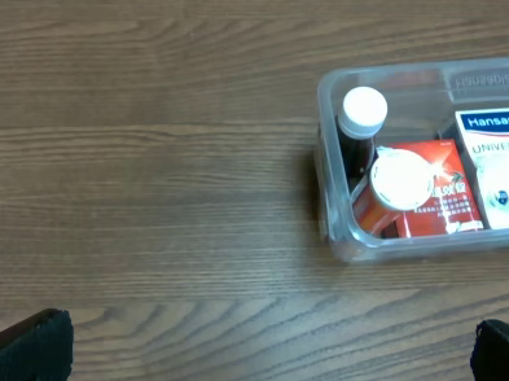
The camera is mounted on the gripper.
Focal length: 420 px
Toward which side of the frame must the red packet be moved to get to the white cap at (363, 113)? Say left or right.
left
Is the white cap at (363, 113) thinner than 13 mm in width? Yes or no?
no
Which way does the white cap at (363, 113) have to go in the picture to reach the red packet? Up or down?
down
